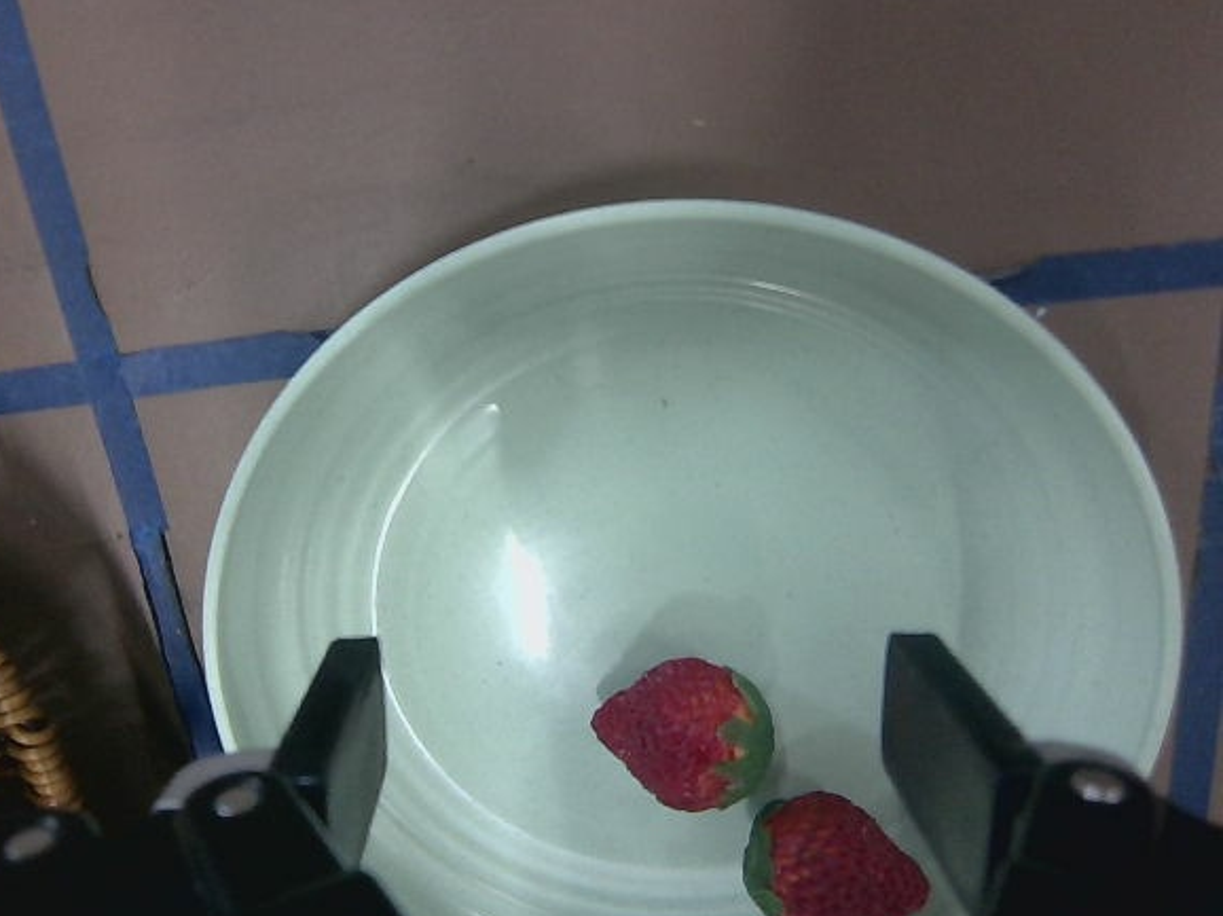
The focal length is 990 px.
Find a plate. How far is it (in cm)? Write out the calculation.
Position in the image: (716, 413)
Opposite edges: (208, 571), (1177, 571)
Size in pixels = 1177 - 208 = 969 px
Real size ≈ 18.6 cm
Distance = focal length * real size / size in pixels = 990 * 18.6 / 969 = 19.0 cm
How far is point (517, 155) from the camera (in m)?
0.194
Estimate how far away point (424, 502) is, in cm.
21.5
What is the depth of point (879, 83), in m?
0.185
